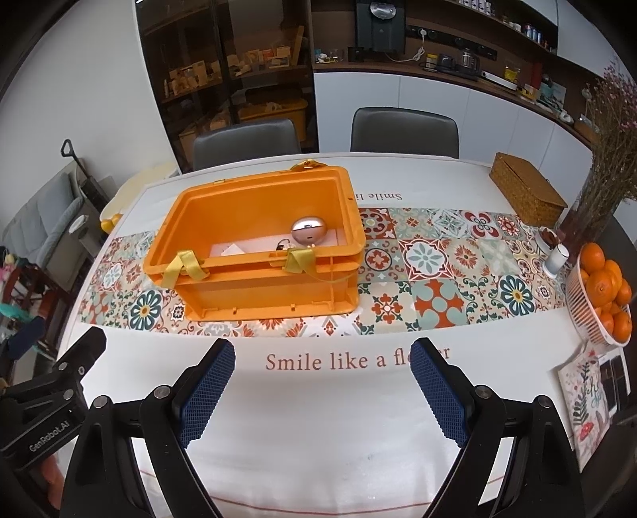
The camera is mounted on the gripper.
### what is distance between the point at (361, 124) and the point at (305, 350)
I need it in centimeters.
Roughly 69.0 centimeters in a straight line.

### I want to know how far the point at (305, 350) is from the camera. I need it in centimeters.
34.6 centimeters from the camera.

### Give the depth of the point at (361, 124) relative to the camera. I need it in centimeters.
Maybe 67.2 centimeters.

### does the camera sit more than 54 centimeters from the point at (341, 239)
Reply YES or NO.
NO.

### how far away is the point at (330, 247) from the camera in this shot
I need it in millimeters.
Somewhere near 265 millimeters.

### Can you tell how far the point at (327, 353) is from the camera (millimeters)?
Close to 341 millimeters.

